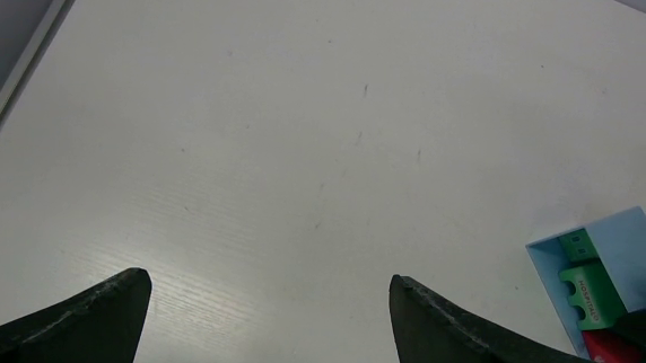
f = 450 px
> Swinging the camera left or right would put the red block seen at (610, 350) closer to the centre of view. Which is it? Return JSON.
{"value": "right"}
> If the image were mistakenly rotated a full 360 degrees, which side of centre would the red block seen at (610, 350) land on, right or left? Return JSON.
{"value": "right"}
> If the items were numbered upward starting from the bottom of the picture, which of the red block seen at (610, 350) or the green block seen at (590, 295) gets the smaller number? Return JSON.
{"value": "the red block"}
> Was the camera aimed too far left to have the green block seen at (590, 295) centred? Return JSON.
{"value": "yes"}
